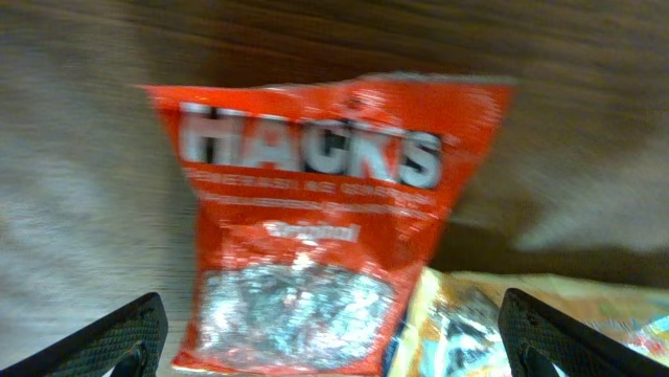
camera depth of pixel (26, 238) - 14.5cm
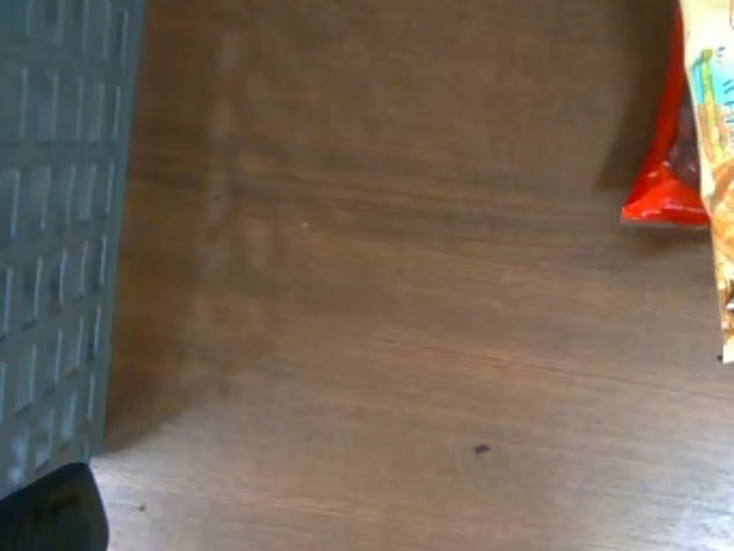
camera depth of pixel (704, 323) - 37.6cm
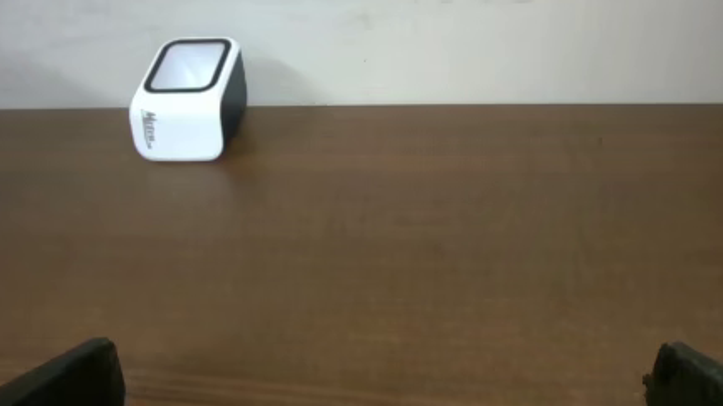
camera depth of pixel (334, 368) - 31.3cm
